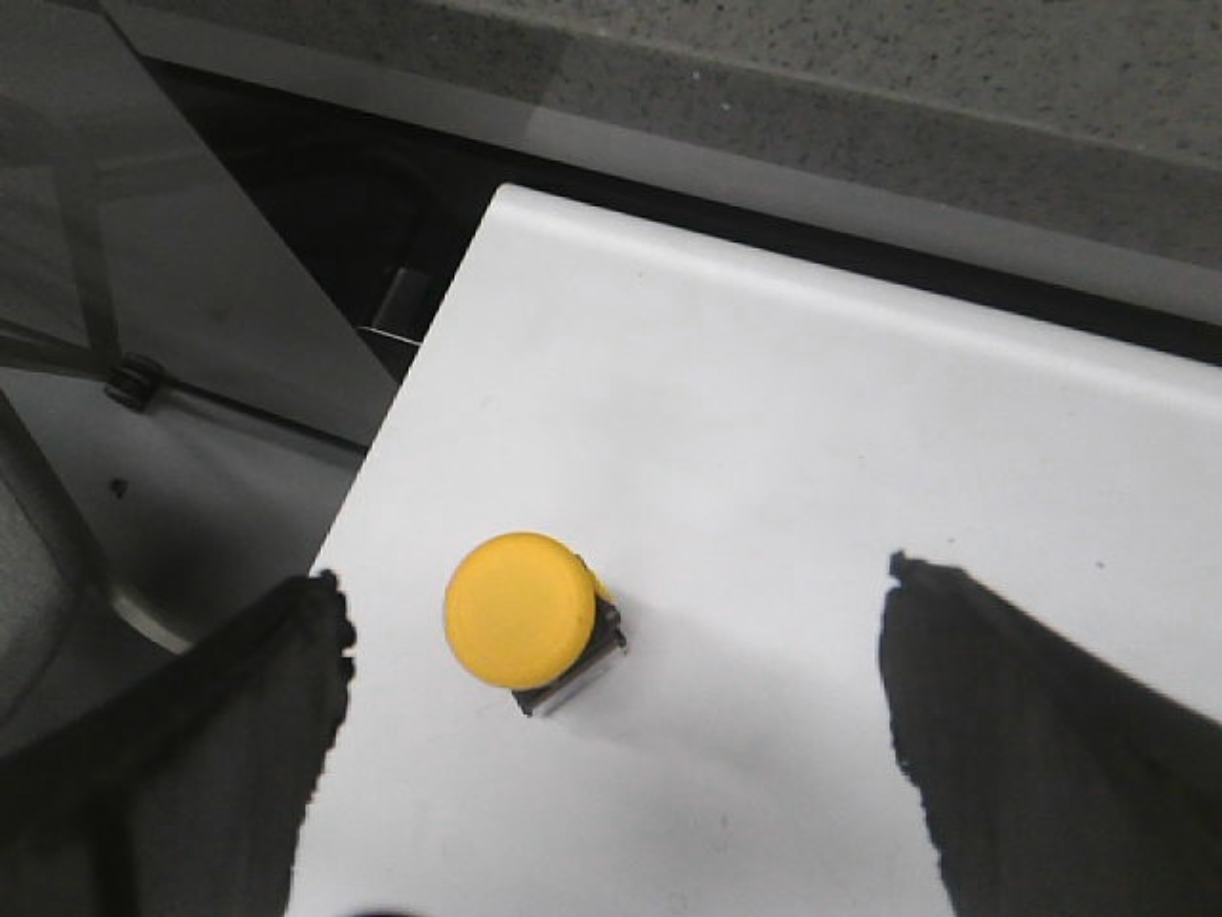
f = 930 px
To grasp the yellow button, the gripper must open about 3.7 centimetres.
The yellow button sits 23.3 centimetres from the camera.
